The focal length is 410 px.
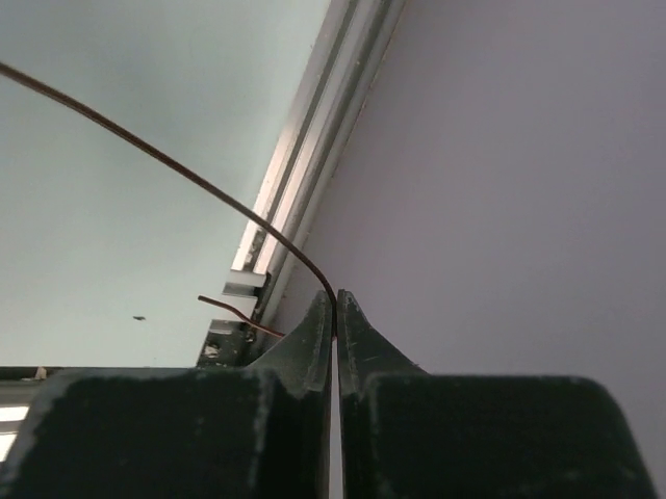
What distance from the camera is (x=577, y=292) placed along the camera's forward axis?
0.160m

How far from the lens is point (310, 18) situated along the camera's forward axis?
21.6 cm

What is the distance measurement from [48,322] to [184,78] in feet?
0.483

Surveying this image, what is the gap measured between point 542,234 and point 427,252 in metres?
0.062

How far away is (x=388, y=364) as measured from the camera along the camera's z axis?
8.2cm

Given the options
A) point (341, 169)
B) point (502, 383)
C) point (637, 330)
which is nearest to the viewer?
point (502, 383)

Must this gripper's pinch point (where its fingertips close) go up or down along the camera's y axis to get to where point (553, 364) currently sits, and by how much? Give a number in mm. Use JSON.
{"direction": "down", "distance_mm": 28}

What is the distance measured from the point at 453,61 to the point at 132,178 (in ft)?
0.605

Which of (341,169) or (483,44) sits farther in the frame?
(341,169)

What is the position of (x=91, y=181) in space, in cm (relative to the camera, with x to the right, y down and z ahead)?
(-12.0, -3.5, 19.6)

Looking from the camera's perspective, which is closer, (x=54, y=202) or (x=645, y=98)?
(x=645, y=98)

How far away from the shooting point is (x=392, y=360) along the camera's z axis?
84 mm

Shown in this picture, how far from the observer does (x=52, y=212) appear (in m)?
0.193

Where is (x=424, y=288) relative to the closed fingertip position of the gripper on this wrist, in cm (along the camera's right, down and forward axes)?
(4.8, 0.3, 7.0)

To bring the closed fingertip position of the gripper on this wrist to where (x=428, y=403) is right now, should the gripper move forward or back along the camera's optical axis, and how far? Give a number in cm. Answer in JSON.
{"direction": "back", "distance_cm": 11.7}

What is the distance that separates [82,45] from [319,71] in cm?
12.6

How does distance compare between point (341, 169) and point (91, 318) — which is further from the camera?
point (341, 169)

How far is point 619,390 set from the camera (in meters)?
0.144

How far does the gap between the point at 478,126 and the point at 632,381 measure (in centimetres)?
13.3

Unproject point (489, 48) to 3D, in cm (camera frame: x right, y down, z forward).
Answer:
(7.9, -10.7, 21.1)

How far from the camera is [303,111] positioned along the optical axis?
10.00 inches

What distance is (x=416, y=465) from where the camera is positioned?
30mm

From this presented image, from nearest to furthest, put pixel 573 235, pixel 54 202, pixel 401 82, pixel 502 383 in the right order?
pixel 502 383
pixel 573 235
pixel 54 202
pixel 401 82

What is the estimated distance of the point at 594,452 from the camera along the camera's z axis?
30 mm

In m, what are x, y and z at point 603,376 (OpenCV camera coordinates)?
(0.098, 0.046, 0.149)

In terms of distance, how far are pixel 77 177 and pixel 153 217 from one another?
4.0 cm

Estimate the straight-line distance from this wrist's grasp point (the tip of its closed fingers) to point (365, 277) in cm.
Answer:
10.8
